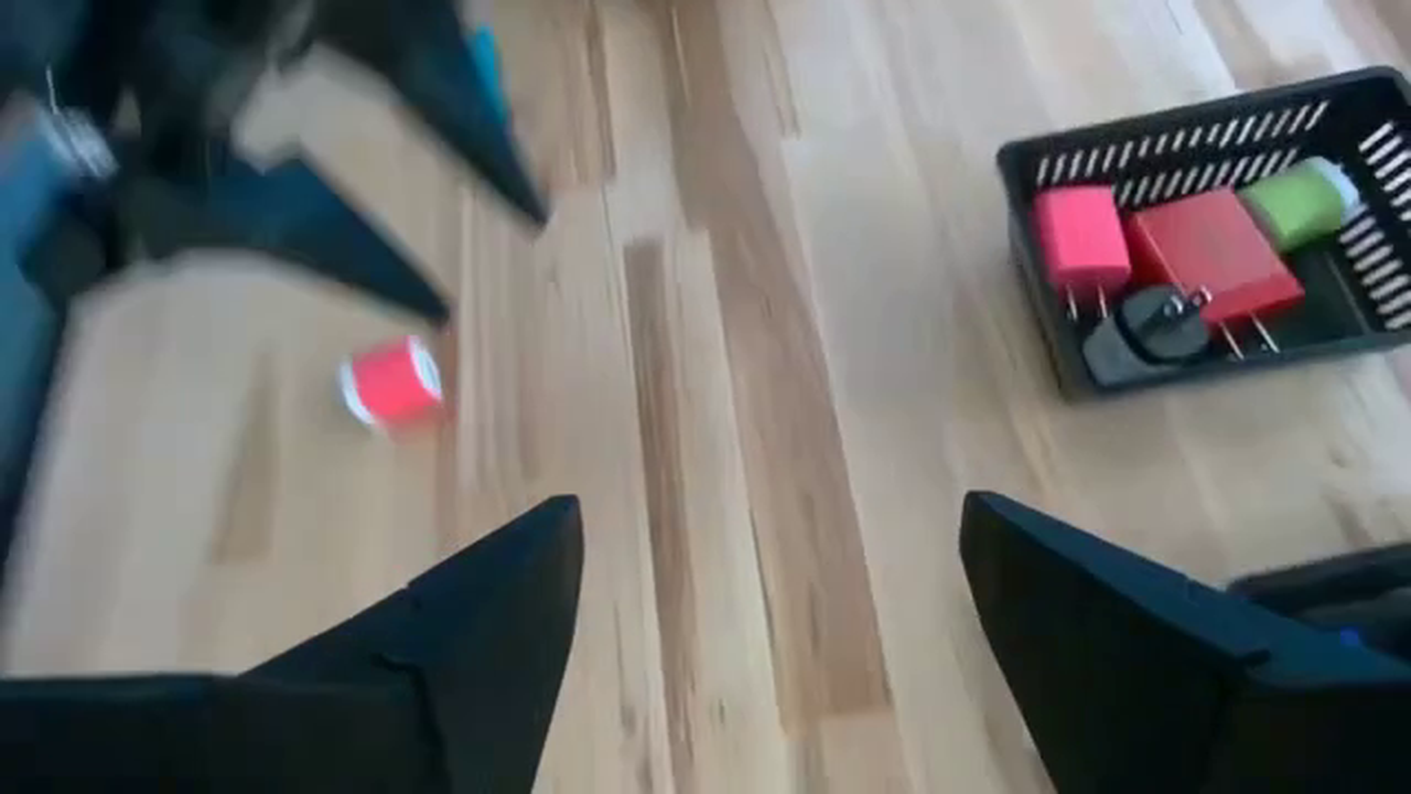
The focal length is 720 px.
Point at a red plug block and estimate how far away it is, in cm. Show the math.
Location: (1074, 210)
Endpoints: (1070, 187), (1095, 299)
Size in pixels = sqrt((1095 - 1070)^2 + (299 - 187)^2) = 115 px
True size: about 4.8 cm
Distance from the camera = focal length * true size / size in pixels = 720 * 4.8 / 115 = 30.1 cm
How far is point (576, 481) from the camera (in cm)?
32.2
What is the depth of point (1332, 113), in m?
0.289
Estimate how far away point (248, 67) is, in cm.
18.2
